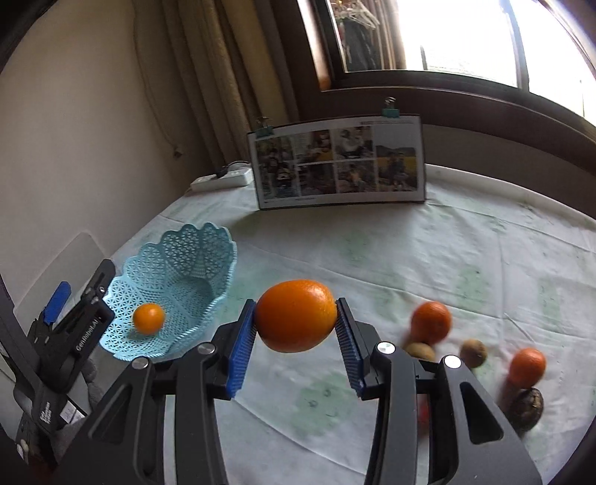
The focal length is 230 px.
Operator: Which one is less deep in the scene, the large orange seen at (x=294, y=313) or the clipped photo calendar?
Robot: Of the clipped photo calendar and the large orange seen at (x=294, y=313), the one nearer the lens is the large orange.
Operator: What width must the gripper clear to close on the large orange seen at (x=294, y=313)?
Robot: A grasp on the large orange seen at (x=294, y=313) requires a jaw opening of about 3.9cm.
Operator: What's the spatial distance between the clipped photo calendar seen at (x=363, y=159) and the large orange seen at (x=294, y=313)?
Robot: The distance separating the clipped photo calendar seen at (x=363, y=159) and the large orange seen at (x=294, y=313) is roughly 30.6cm.
